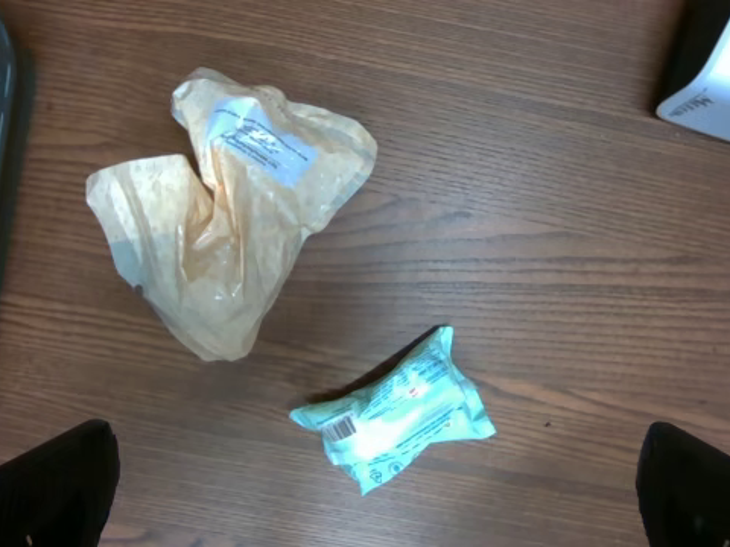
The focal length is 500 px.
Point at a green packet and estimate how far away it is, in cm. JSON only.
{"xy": [418, 409], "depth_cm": 34.0}
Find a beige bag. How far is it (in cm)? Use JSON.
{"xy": [206, 236], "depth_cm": 30.7}
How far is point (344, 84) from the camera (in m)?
0.363
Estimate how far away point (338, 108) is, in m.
0.364
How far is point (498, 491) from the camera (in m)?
0.391
